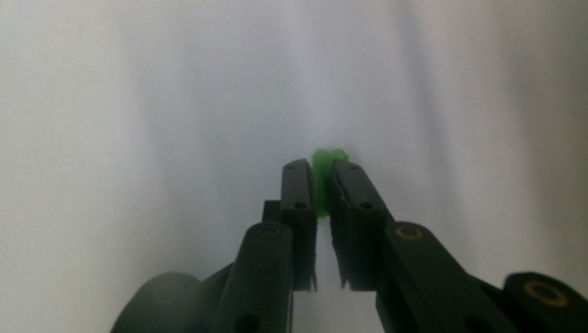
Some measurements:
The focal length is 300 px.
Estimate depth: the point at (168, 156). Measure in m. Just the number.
0.120
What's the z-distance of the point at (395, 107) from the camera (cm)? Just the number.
11.2
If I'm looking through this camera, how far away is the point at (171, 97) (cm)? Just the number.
11.7
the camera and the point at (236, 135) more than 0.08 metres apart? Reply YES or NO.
YES.
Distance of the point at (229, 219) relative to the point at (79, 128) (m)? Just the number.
0.071
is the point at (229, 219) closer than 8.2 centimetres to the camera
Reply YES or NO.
NO.
